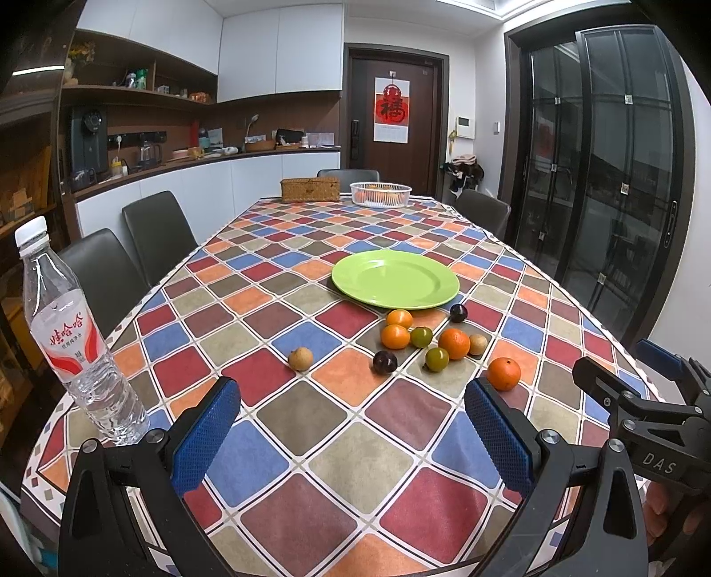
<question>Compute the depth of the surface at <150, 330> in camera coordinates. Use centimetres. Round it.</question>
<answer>34</answer>
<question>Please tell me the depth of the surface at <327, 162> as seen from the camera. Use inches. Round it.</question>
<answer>77</answer>
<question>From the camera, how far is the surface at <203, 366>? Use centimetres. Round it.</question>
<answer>29</answer>
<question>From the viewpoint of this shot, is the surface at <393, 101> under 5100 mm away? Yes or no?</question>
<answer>Yes</answer>
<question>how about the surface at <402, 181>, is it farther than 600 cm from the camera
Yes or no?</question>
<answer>No</answer>
